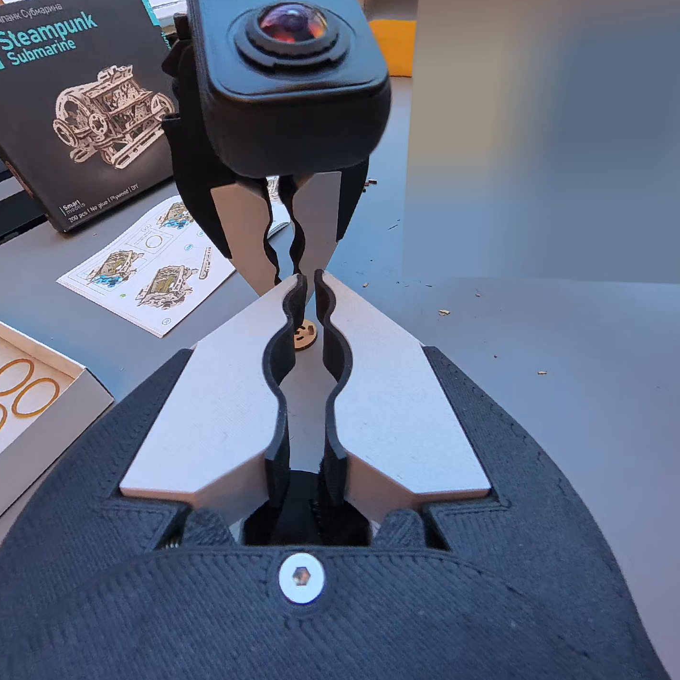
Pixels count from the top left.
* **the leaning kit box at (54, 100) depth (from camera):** 12.3 in
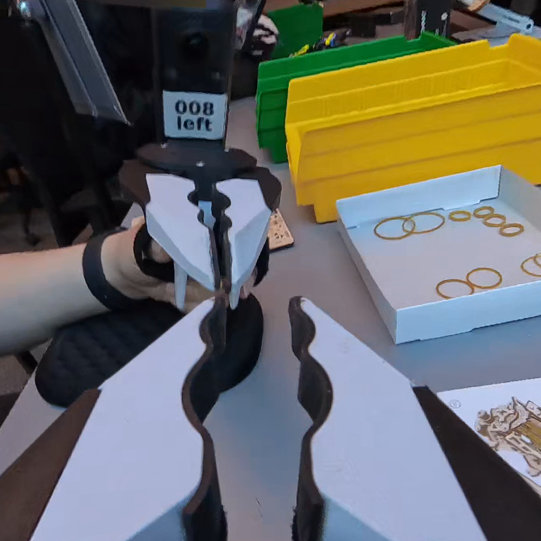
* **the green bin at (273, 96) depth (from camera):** 25.0 in
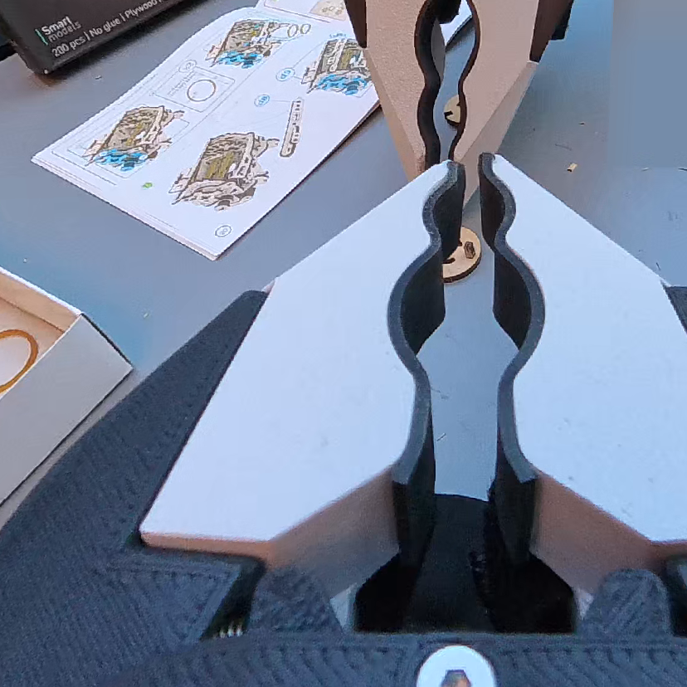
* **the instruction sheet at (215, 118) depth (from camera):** 13.3 in
